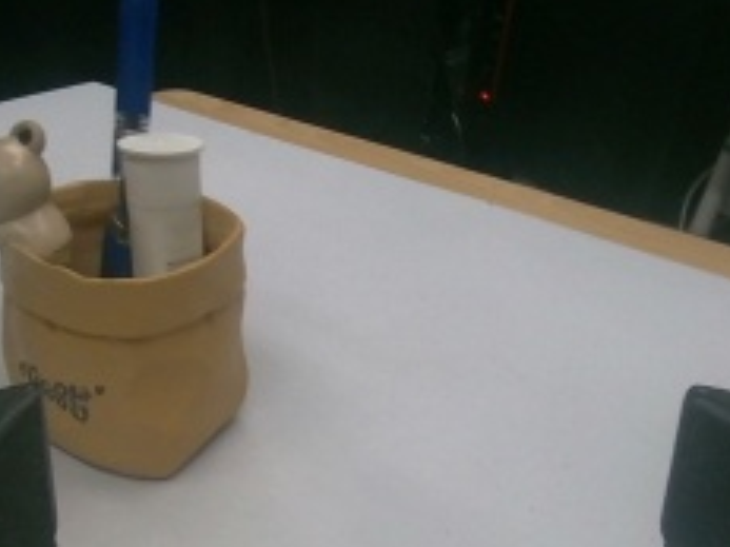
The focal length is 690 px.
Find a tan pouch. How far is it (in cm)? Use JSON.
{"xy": [124, 346], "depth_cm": 20.0}
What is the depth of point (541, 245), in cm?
39.0
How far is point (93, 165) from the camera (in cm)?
46.7
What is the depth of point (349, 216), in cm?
41.4
